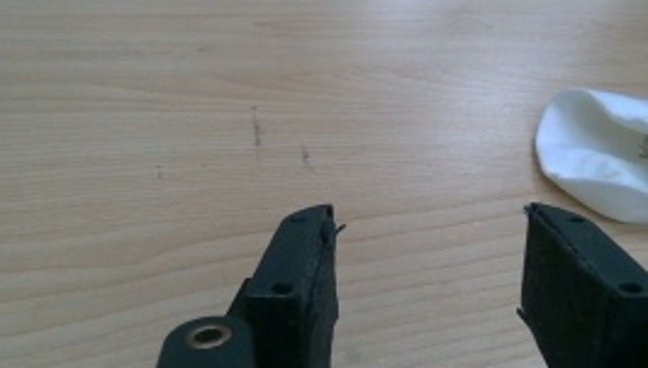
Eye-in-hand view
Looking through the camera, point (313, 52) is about 31.1 centimetres away.
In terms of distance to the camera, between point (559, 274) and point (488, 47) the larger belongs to point (488, 47).
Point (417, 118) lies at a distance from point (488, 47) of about 9.5 centimetres.
